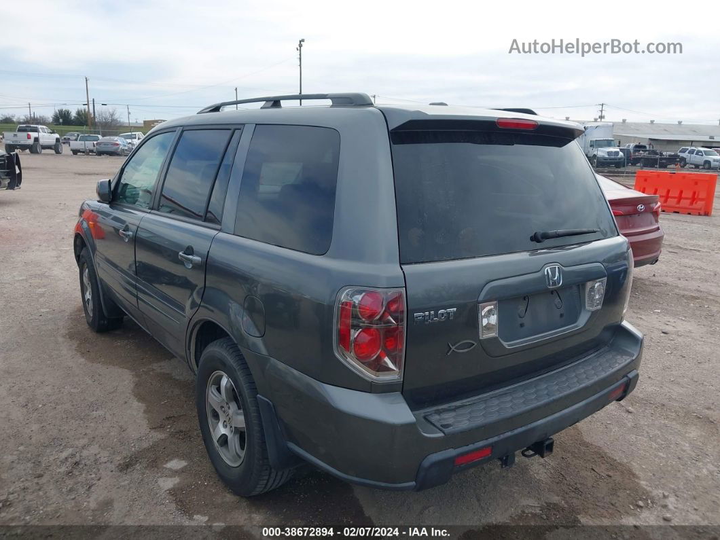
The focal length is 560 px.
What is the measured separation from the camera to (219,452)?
2.99 m

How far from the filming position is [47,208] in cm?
1293

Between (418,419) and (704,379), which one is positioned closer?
(418,419)

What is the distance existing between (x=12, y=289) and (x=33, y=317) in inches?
49.7

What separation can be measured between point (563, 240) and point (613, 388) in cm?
80

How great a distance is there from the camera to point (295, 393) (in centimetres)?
233

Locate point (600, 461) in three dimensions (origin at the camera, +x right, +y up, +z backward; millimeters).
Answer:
(1420, -1130, -3289)

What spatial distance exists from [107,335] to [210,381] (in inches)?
102

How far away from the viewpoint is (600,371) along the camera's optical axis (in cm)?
278

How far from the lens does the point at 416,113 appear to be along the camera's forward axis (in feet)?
7.78

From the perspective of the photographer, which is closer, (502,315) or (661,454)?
(502,315)

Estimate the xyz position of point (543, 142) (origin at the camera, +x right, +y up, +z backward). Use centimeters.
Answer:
(94, 65, -286)

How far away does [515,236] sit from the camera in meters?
2.54

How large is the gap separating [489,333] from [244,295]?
3.69ft

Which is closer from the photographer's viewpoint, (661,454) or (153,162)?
(661,454)

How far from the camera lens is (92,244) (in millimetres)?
4836

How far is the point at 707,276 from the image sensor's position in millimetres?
7726

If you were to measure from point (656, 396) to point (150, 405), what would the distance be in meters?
3.65

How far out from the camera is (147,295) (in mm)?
3715

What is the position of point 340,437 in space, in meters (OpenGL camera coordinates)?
(-0.08, -0.65, -2.18)

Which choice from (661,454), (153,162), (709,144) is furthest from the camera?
(709,144)

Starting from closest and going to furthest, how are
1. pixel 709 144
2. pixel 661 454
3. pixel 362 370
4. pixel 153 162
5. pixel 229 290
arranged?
1. pixel 362 370
2. pixel 229 290
3. pixel 661 454
4. pixel 153 162
5. pixel 709 144

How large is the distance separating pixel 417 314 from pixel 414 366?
214 mm
